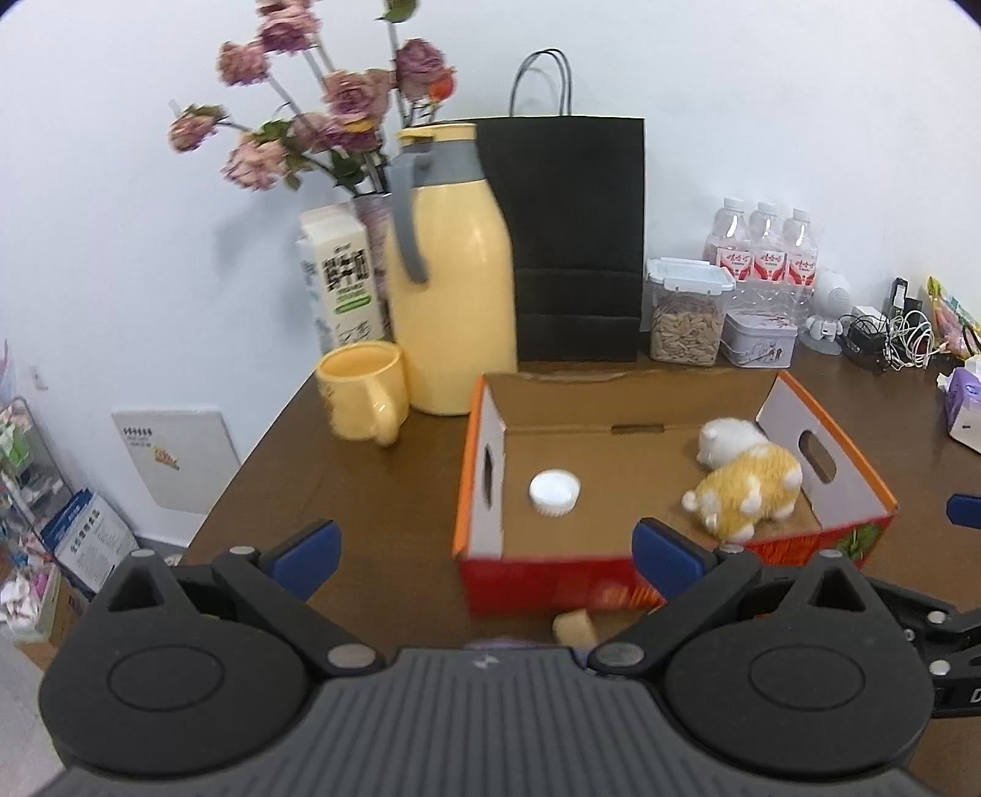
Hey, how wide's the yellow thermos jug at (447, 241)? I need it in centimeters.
roughly 13.3 centimeters
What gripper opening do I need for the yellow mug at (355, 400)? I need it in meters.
roughly 0.091 meters
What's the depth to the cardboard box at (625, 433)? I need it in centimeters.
roughly 46.6 centimeters
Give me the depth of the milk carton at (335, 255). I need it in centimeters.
roughly 51.3 centimeters
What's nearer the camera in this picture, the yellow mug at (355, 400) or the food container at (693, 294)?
the yellow mug
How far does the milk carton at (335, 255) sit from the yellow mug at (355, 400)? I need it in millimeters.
roughly 192 millimeters
